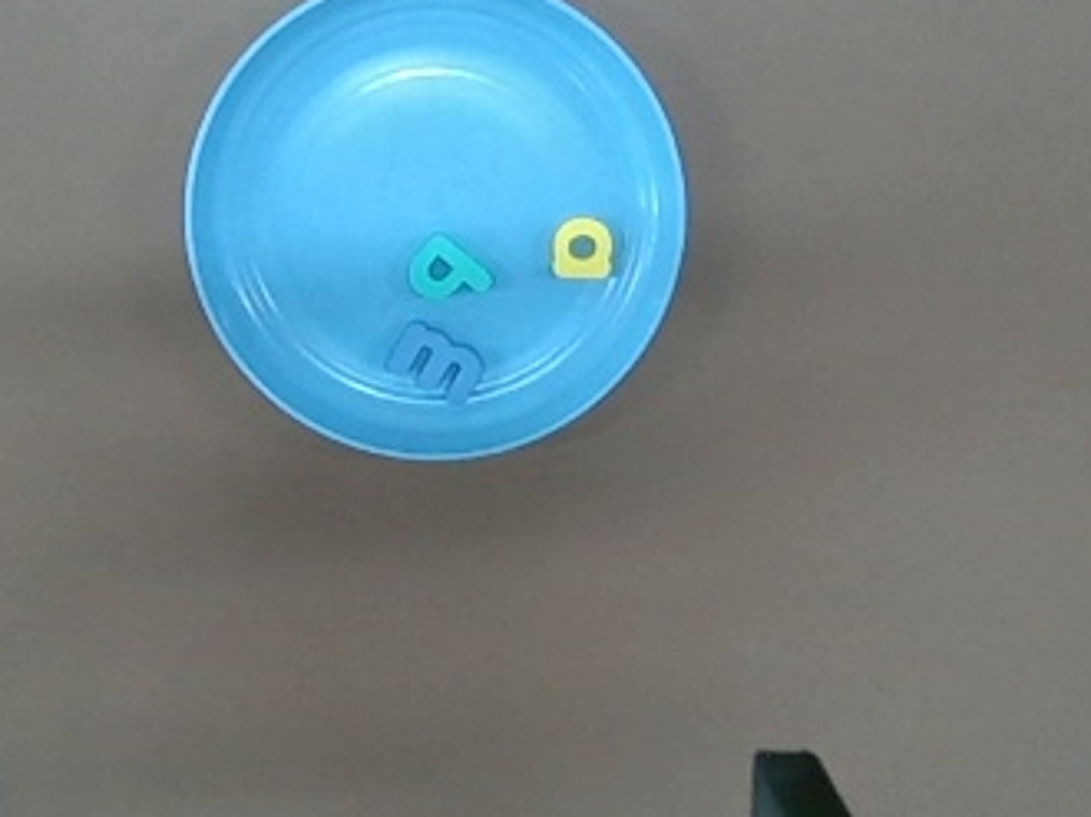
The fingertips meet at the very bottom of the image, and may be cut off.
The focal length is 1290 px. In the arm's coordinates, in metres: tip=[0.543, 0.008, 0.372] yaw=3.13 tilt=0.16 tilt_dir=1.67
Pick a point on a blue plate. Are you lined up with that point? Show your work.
Blue plate: at (438, 173)
Spot straight below the gripper: (417, 221)
Gap right in the picture ≈ 0.009 m
Gap up in the picture ≈ 0.020 m
Picture right, in the arm's axes = (cos(yaw), sin(yaw)) = (cos(3.13), sin(3.13)) = (-1.000, 0.012)
Picture up, in the arm's axes = (-sin(yaw), cos(yaw)) = (-0.012, -1.000)
Move = gap right × picture right + gap up × picture up = 0.009 × (-1.000, 0.012) + 0.020 × (-0.012, -1.000) = (-0.009, -0.020) m
New position = tip + move = (0.543, 0.008) + (-0.009, -0.020) = (0.534, -0.012) m
Distance to move = √((-0.009)² + (-0.020)²) = 0.022 m
Lined up (within 0.02 m)? 0.022 ≥ 0.02, so no
